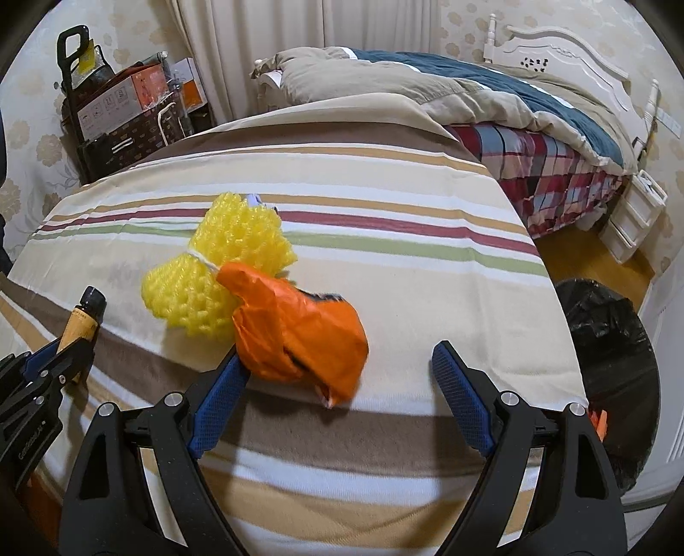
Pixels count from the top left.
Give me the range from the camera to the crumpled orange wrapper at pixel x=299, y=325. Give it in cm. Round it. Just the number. 9
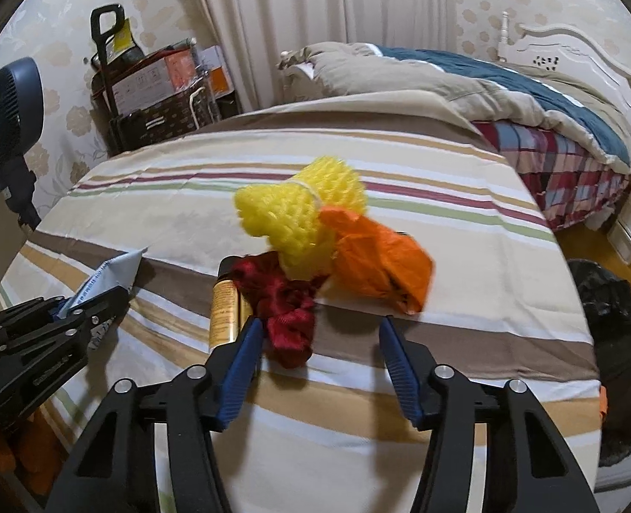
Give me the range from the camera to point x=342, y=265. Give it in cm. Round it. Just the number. 12
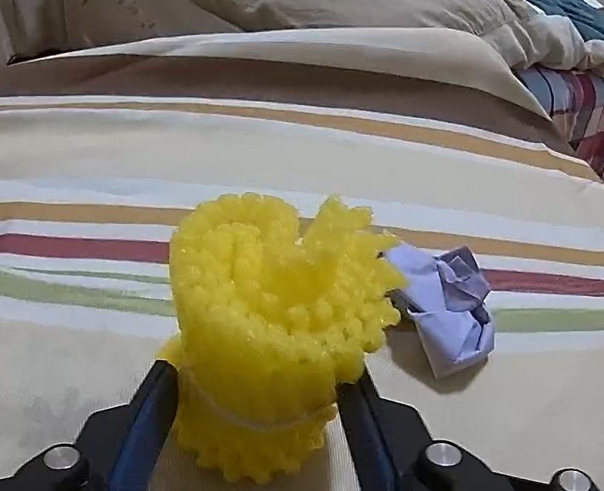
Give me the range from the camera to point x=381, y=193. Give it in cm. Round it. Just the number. 22
